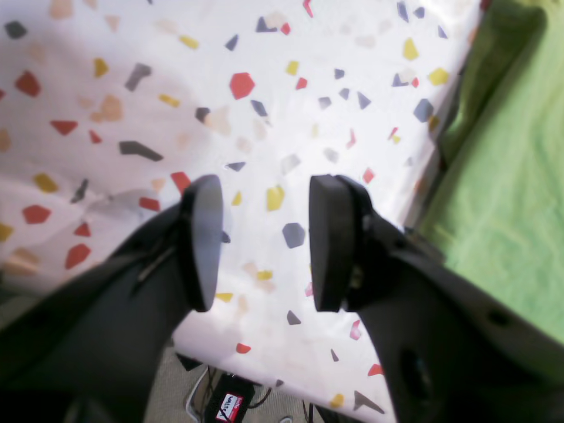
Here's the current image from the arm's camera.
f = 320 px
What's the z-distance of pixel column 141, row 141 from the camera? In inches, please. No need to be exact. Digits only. 6
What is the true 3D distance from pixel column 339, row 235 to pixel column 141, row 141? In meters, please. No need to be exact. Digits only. 0.11
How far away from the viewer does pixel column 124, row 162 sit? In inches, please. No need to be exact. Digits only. 6
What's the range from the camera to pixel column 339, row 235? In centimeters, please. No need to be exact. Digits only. 9
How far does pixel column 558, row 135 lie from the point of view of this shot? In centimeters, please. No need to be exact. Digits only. 23
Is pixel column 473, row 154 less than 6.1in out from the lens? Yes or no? no
